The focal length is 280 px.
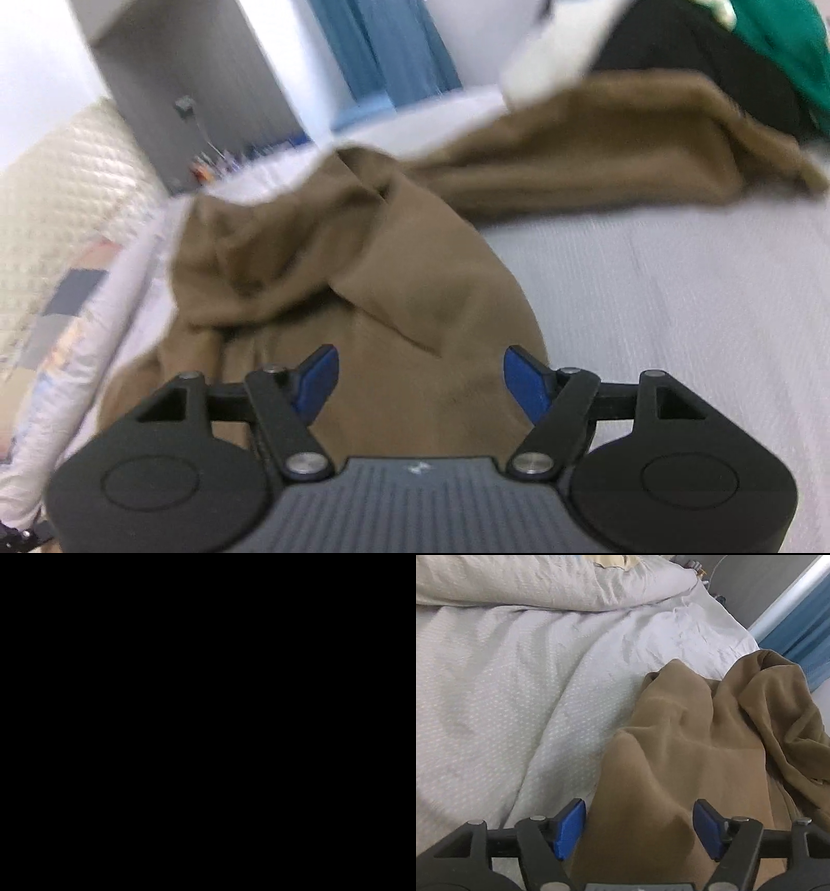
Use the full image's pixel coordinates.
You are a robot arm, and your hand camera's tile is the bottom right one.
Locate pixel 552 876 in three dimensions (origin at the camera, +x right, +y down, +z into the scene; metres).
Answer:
(-0.019, 0.039, 0.065)

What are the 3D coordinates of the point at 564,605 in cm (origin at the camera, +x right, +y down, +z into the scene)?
(-9.4, -18.8, 42.4)

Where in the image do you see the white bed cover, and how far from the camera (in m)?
(470, 690), 0.245 m

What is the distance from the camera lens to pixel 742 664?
0.51 metres

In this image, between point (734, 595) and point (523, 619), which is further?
point (734, 595)

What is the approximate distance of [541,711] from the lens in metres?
0.28

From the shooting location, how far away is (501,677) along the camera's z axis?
278mm

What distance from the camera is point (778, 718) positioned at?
424 millimetres

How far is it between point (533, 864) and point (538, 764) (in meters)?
0.17

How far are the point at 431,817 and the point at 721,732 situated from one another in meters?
0.34

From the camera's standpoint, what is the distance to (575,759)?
257 mm

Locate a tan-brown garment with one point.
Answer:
(701, 744)

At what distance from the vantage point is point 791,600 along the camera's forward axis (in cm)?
162.9

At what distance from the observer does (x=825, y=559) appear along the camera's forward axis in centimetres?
120.3

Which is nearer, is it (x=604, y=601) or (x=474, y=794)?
(x=474, y=794)

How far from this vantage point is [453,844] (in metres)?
0.08

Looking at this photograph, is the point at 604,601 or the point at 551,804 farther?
the point at 604,601

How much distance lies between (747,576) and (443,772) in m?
1.77

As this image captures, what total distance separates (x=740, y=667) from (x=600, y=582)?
30.0 cm
